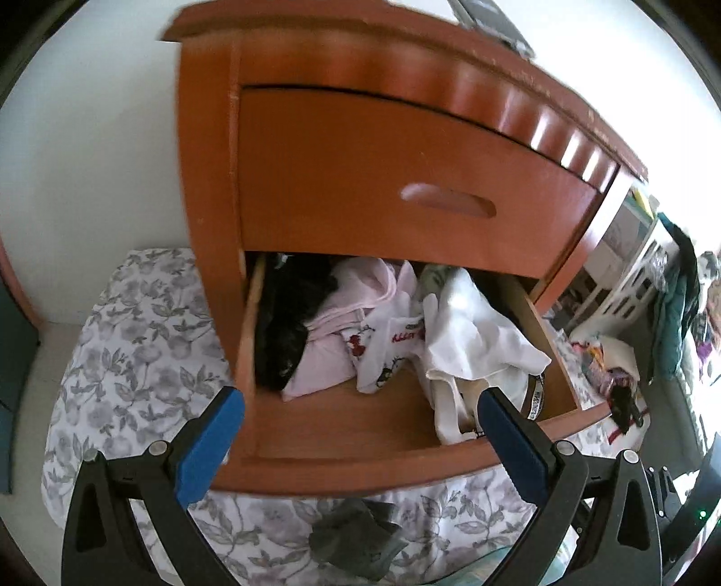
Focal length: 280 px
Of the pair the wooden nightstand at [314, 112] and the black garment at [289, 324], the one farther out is the black garment.
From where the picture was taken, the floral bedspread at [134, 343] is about forty-one centimetres away.
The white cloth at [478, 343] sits twenty-six centimetres from the camera.
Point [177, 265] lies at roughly fifty-six centimetres from the camera.
